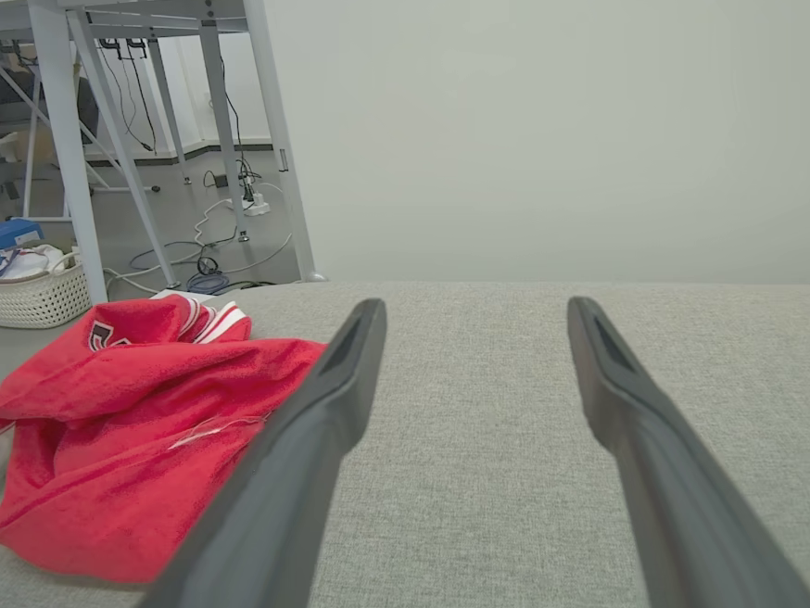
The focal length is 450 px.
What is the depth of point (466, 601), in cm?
20.3
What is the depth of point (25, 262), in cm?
116.5
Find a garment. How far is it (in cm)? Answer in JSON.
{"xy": [133, 427], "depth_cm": 23.7}
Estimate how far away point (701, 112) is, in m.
0.601
